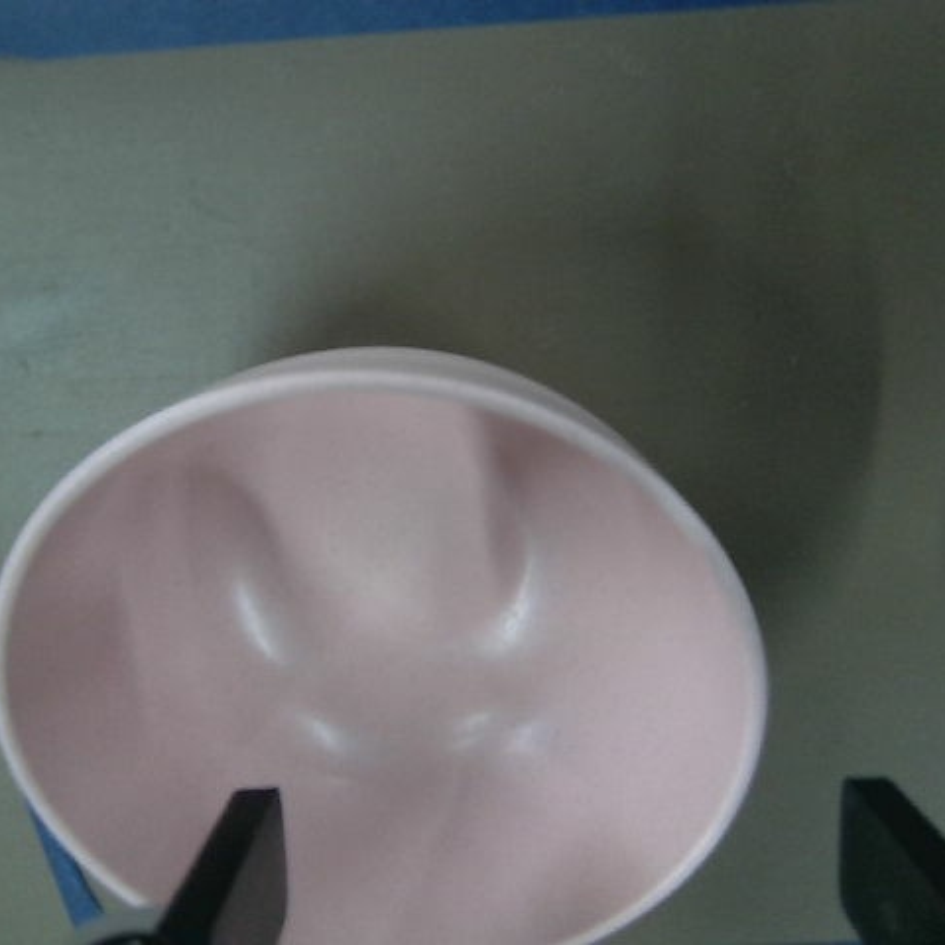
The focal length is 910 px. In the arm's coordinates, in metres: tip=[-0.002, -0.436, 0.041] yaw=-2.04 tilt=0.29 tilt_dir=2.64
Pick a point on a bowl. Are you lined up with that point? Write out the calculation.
Bowl: pixel (373, 581)
Going straight down, the gripper lands at: (547, 695)
Gap right in the image ≈ -0.037 m
Gap up in the image ≈ 0.022 m
Image right, in the arm's axes = (cos(yaw), sin(yaw)) = (cos(-2.04), sin(-2.04)) = (-0.452, -0.892)
Image up, in the arm's axes = (-sin(yaw), cos(yaw)) = (0.892, -0.452)
Move = gap right * image right + gap up * image up = -0.037 * (-0.452, -0.892) + 0.022 * (0.892, -0.452) = (0.036, 0.023) m
Target = tip + move = (-0.002, -0.436) + (0.036, 0.023) = (0.034, -0.413) m
Length of the move = sqrt(0.036^2 + 0.023^2) = 0.043 m
Lined up (within 0.02 m)? 0.043 >= 0.02, so no
